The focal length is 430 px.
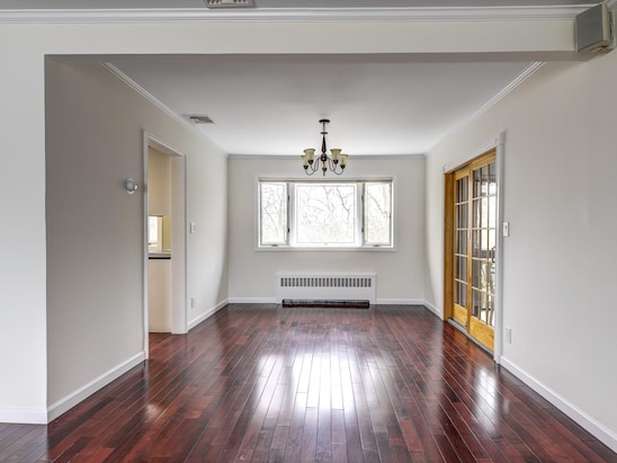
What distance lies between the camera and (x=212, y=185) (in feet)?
20.2

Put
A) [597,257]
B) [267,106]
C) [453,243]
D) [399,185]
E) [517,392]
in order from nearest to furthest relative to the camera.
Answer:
1. [597,257]
2. [517,392]
3. [267,106]
4. [453,243]
5. [399,185]

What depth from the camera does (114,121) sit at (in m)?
3.47

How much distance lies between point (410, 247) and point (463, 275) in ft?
5.47

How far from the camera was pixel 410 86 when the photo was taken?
3.69m

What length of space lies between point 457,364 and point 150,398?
2.62 metres

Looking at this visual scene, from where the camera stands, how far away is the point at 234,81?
3599 millimetres

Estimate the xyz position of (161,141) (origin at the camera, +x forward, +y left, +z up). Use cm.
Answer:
(435, 149, 91)

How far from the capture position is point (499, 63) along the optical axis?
320 centimetres

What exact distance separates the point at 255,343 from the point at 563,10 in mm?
3865

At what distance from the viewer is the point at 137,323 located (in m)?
3.87

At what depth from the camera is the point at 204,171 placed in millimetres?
5772

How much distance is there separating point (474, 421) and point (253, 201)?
5108 millimetres

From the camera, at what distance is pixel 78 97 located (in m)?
2.99

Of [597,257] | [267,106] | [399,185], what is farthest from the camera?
[399,185]

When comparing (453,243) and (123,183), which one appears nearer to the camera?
(123,183)

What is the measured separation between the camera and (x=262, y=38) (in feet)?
8.54

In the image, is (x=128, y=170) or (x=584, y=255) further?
(x=128, y=170)

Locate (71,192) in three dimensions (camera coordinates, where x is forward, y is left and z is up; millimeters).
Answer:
(2910, 1601, 267)

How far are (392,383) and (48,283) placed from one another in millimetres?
2534

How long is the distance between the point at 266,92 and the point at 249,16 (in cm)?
130

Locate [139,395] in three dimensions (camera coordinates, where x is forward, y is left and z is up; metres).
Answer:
(3.15, 1.24, -1.21)
